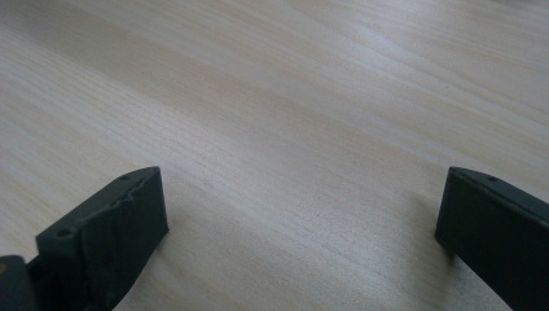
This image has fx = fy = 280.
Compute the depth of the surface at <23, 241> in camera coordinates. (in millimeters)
The depth is 97 millimeters.
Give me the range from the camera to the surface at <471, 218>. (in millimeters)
Roughly 72 millimeters from the viewpoint.
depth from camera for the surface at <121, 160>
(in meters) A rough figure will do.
Looks like 0.11 meters.
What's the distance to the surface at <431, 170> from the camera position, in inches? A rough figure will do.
4 inches or so.
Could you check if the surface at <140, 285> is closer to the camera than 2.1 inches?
no
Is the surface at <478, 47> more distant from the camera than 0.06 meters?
yes
